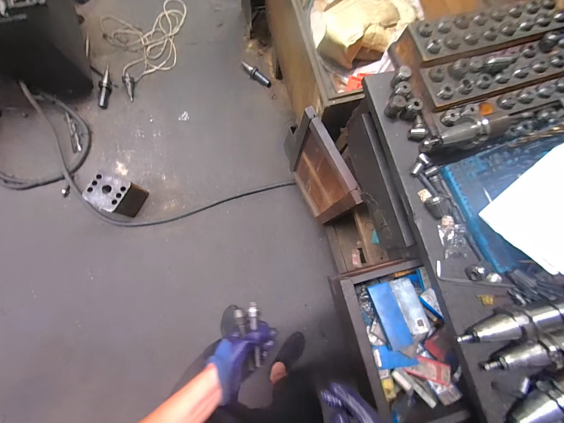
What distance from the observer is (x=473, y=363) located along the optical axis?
438 millimetres

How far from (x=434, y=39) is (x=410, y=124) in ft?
0.536

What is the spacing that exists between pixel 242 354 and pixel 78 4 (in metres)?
1.886

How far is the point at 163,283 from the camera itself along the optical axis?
3.917 ft

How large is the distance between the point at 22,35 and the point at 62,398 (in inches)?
60.00

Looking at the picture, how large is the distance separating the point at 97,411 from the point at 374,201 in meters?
1.467

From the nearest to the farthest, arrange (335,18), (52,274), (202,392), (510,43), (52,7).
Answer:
(202,392) → (510,43) → (335,18) → (52,7) → (52,274)

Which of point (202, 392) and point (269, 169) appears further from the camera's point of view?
point (269, 169)

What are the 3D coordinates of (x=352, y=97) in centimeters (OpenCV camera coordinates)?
(19.5, -31.3, 65.8)

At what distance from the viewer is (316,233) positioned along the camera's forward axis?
1.235m

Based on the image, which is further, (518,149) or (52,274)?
(52,274)

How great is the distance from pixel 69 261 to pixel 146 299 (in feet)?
1.822

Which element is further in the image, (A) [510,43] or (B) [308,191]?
(B) [308,191]

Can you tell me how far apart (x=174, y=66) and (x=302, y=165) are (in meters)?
0.974

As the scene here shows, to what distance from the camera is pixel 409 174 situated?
49.4 cm

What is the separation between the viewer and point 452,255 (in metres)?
0.469

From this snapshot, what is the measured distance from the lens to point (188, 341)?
1.161 m

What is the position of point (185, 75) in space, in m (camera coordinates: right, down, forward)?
(-0.537, -0.762, 1.333)

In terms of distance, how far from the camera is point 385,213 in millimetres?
563

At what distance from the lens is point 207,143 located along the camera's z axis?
1278mm

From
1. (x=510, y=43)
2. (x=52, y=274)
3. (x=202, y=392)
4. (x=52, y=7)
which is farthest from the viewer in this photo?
(x=52, y=274)

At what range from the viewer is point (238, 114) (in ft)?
4.376

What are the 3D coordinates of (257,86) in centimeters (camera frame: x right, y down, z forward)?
(-13.7, -70.6, 134.8)
